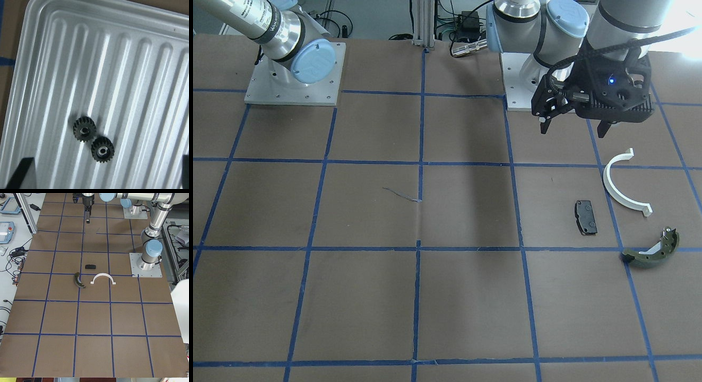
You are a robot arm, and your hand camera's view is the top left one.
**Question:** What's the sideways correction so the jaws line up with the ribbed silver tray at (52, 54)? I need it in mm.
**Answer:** Just about 46 millimetres to the left.

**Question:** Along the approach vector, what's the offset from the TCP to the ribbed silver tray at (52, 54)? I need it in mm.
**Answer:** Something like 71 millimetres.

